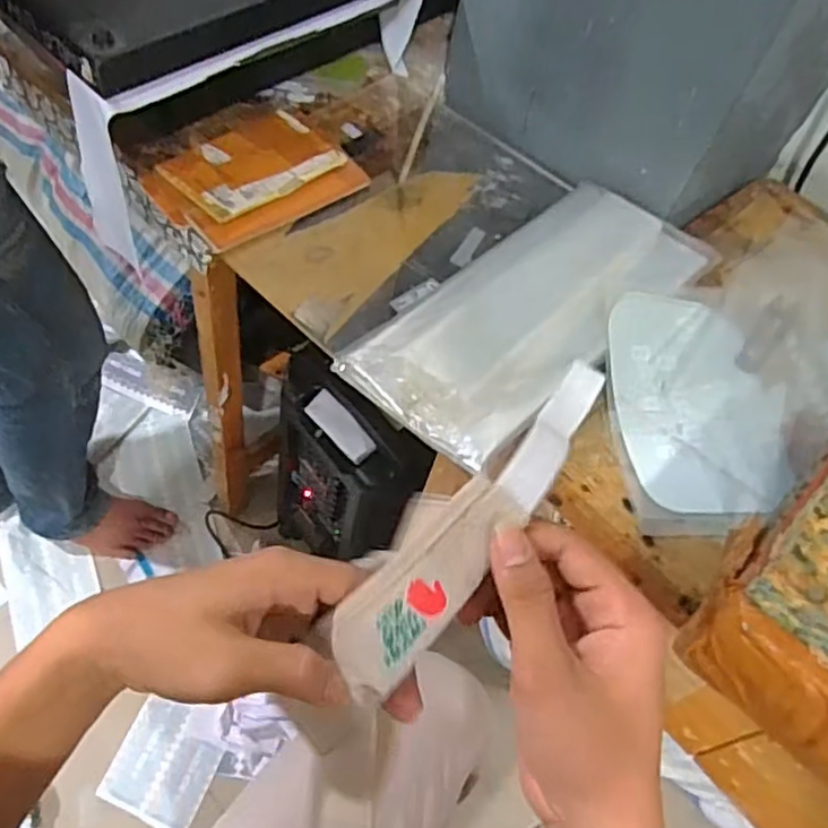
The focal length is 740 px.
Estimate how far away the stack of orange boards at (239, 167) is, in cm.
73.7
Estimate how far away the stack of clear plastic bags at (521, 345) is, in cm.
65.5
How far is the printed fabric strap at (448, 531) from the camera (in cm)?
35.6
